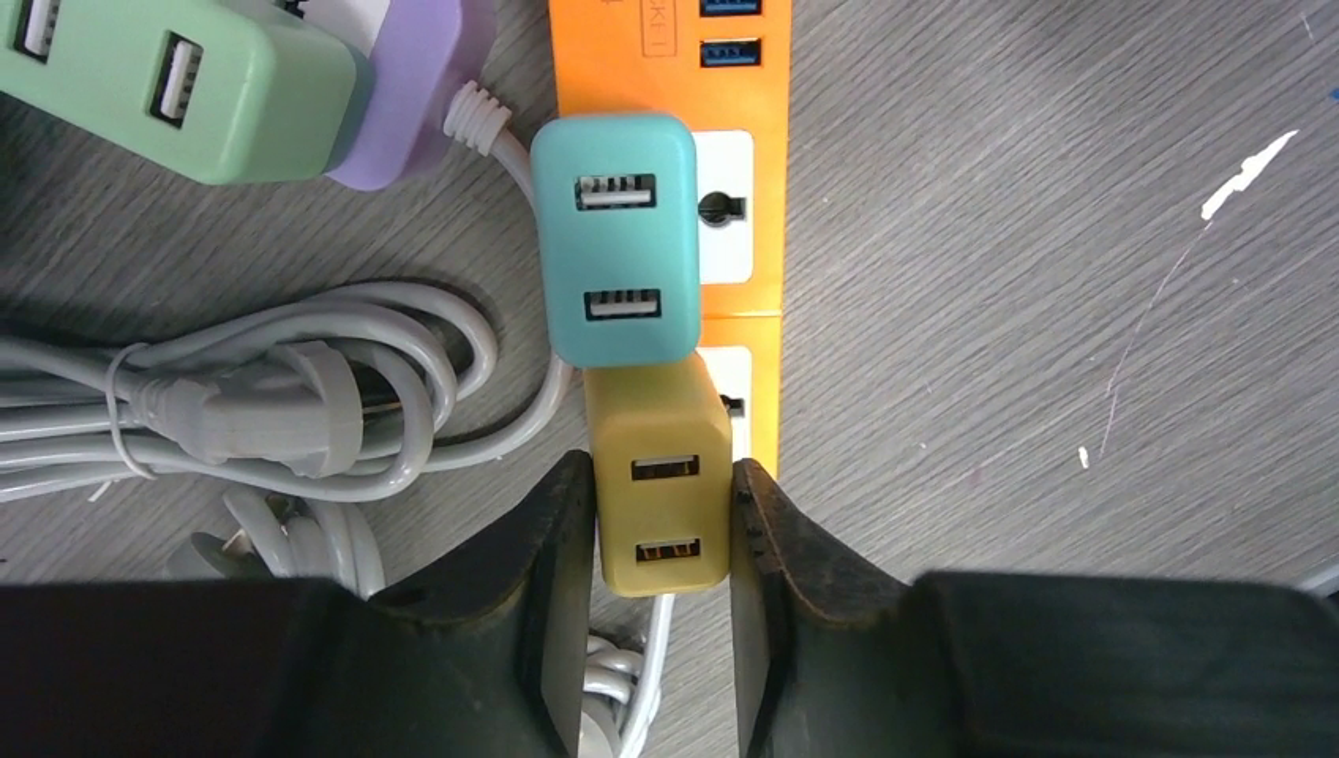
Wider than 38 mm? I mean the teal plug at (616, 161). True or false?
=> False
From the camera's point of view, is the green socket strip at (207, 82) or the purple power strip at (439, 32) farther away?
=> The purple power strip
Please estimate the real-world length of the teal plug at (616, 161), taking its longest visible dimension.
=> 39 mm
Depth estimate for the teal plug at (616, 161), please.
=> 102 mm
